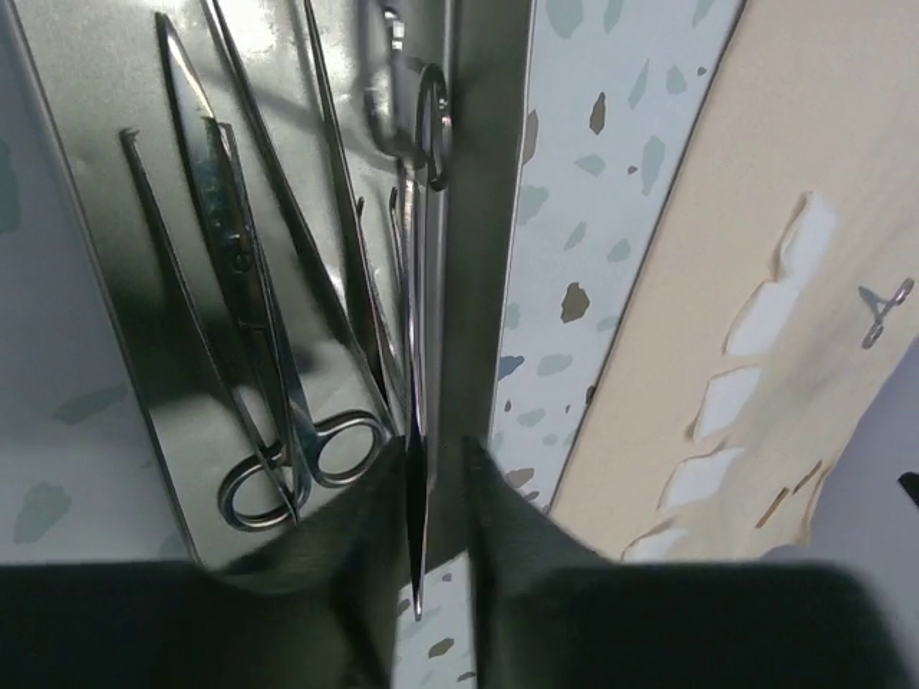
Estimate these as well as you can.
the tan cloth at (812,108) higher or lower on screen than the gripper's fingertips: higher
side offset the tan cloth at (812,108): 166 mm to the right
